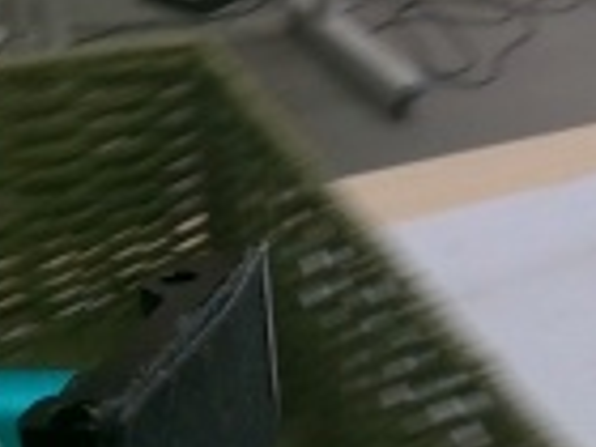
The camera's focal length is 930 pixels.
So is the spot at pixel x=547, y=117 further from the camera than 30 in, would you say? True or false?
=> true
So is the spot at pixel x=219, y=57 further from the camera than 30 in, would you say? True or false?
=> false
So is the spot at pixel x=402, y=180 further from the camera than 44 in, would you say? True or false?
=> false
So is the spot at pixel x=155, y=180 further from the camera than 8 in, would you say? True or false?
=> true
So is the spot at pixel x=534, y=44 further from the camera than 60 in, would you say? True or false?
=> true
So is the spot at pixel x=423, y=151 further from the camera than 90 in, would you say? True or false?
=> false
